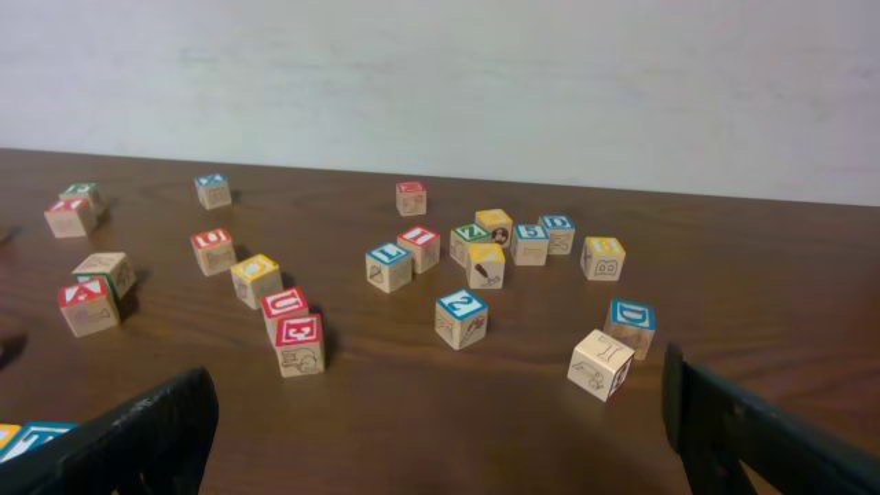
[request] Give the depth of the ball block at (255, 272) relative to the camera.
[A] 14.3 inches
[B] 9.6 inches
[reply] [A]
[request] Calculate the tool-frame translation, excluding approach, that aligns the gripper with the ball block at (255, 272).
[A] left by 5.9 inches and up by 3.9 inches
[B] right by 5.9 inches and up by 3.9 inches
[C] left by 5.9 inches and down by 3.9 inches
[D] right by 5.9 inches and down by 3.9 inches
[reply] [C]
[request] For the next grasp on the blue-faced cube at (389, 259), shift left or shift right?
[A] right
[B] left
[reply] [B]
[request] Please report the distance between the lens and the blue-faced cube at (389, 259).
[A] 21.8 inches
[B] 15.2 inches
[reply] [B]
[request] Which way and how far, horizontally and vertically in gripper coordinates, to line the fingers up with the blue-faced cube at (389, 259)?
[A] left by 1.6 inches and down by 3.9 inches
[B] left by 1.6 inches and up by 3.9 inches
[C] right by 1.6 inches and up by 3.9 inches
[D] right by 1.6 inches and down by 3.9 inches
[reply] [A]
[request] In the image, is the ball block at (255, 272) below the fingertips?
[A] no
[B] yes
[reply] [A]
